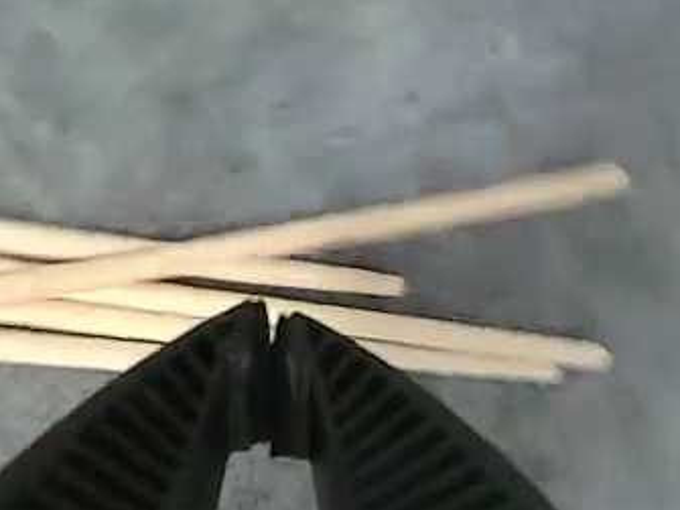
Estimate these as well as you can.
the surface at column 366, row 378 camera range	11.7 centimetres.
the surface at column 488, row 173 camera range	20.6 centimetres.
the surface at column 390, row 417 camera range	11.4 centimetres.
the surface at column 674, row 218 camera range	22.8 centimetres.
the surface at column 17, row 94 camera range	16.8 centimetres.
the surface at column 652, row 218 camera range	22.5 centimetres.
